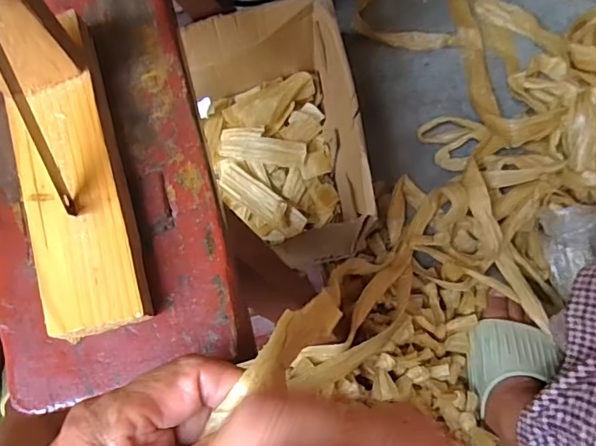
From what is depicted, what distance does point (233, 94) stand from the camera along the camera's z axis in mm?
582

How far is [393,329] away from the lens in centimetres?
53.5

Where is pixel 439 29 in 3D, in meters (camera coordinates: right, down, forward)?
(0.179, -0.246, 0.745)

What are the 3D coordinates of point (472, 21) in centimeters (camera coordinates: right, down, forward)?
(21.9, -25.2, 73.6)

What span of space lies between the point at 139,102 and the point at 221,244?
0.087 meters

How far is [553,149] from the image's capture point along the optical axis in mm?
652

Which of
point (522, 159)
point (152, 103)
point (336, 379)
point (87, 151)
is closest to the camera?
point (87, 151)

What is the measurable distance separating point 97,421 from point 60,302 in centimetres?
7.5

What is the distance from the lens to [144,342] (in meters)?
0.226

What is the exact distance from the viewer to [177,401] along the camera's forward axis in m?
0.171

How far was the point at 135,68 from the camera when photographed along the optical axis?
0.270 m

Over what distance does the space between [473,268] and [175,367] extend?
503mm

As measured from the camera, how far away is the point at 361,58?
2.413 ft

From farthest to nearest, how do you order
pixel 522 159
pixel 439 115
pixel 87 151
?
pixel 439 115 > pixel 522 159 > pixel 87 151

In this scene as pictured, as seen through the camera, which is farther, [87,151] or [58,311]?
[87,151]

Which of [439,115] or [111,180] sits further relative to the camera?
[439,115]

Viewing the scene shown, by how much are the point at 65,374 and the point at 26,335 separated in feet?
0.092

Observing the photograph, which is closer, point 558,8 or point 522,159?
point 522,159

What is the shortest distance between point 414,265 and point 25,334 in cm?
48.2

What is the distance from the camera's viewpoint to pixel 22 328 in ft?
0.753

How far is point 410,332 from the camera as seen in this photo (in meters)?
0.564

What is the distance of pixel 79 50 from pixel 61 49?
0.77 inches

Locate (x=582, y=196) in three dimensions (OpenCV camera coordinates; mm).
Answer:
(305, -22, 606)
